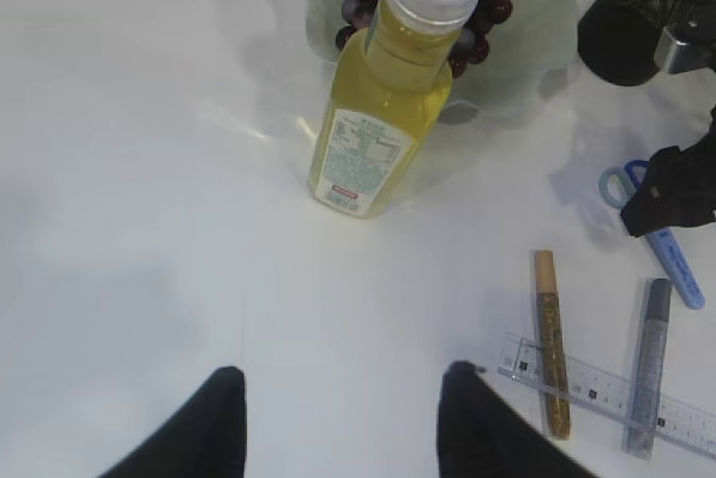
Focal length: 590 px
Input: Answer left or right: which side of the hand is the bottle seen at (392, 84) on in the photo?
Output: Right
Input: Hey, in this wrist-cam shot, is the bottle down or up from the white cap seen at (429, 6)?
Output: Down
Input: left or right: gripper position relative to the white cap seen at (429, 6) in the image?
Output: Left
